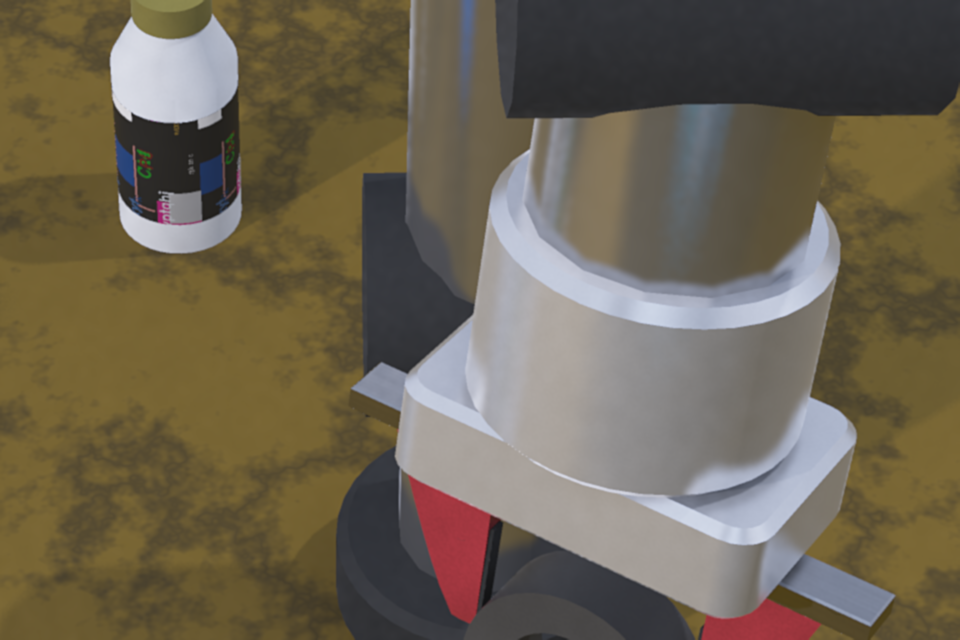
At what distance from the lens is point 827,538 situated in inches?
47.23

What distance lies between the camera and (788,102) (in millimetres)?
637

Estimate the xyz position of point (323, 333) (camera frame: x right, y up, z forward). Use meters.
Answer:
(-0.059, -0.005, 1.265)

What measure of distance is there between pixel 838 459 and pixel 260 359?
56.7 centimetres

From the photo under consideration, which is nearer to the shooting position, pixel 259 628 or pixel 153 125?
pixel 259 628

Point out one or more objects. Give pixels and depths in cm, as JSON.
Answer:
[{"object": "bottle", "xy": [176, 126], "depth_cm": 124.7}]

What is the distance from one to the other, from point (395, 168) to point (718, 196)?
68.8 centimetres

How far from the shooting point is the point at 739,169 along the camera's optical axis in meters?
0.646

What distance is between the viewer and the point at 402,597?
44.41 inches

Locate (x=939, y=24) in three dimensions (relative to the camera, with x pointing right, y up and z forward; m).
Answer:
(0.085, 0.055, 0.619)

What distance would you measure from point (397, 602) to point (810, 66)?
1.735ft

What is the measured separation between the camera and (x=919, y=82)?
631 mm

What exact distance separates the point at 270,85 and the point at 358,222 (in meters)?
0.089

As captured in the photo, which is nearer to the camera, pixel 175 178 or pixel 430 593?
pixel 430 593

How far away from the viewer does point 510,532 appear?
3.647ft

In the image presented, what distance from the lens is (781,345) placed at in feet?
2.205

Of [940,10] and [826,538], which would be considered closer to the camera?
[940,10]

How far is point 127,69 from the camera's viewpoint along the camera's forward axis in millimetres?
1241
